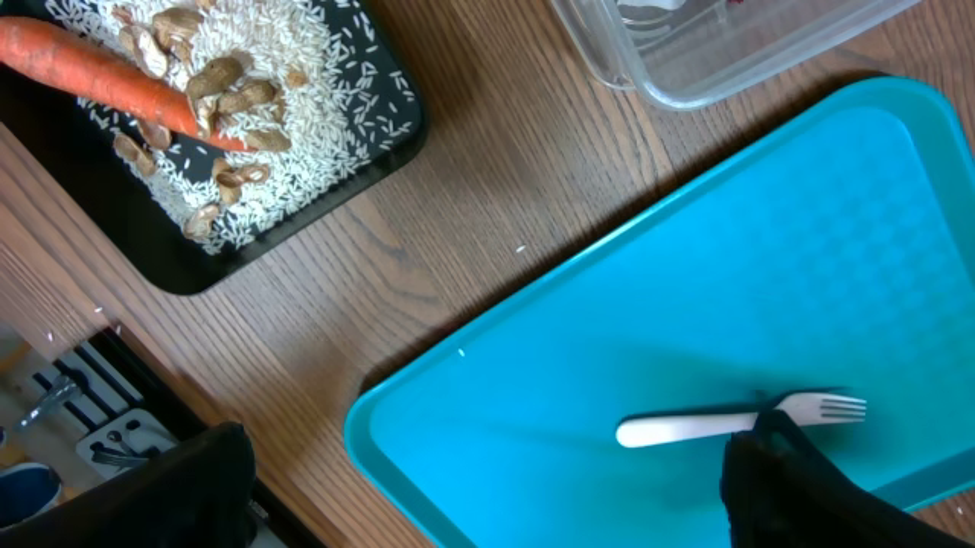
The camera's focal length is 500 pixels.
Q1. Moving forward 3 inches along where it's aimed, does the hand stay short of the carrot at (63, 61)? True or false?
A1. true

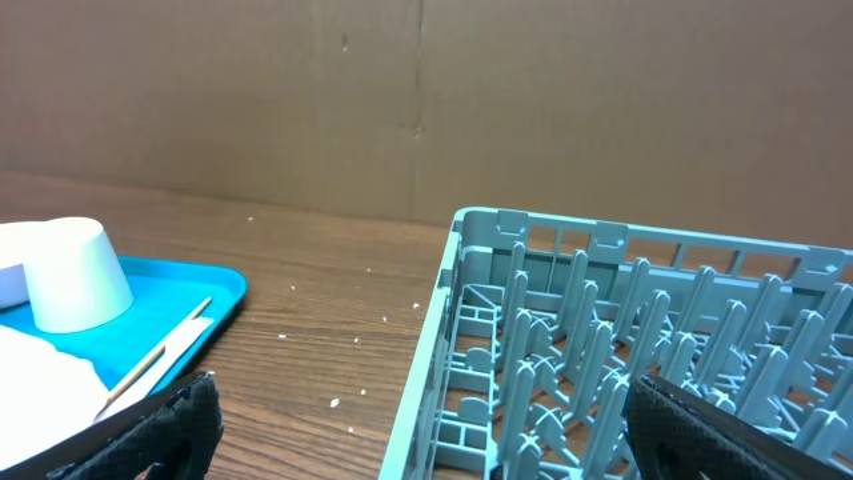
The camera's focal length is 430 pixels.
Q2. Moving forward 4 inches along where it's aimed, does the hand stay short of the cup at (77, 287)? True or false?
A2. true

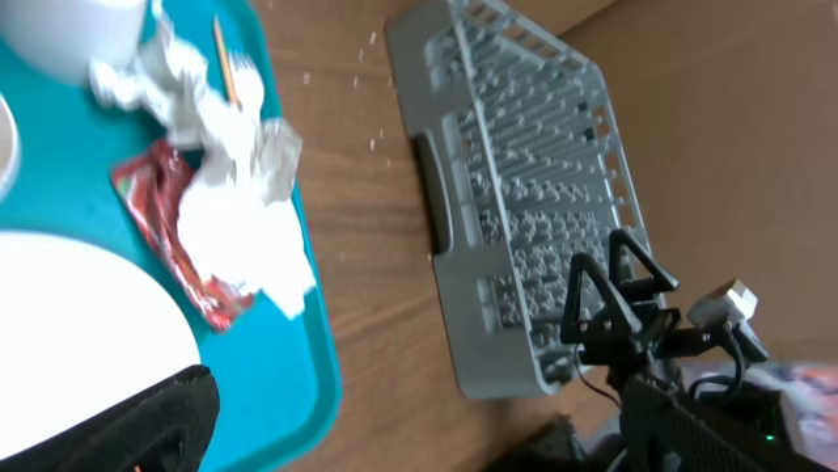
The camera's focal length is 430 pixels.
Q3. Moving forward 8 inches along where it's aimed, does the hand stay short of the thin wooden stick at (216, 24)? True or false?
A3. true

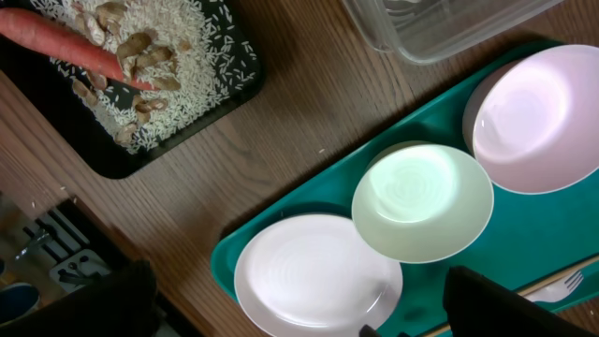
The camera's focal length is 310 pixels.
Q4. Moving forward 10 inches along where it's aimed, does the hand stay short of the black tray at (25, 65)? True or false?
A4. false

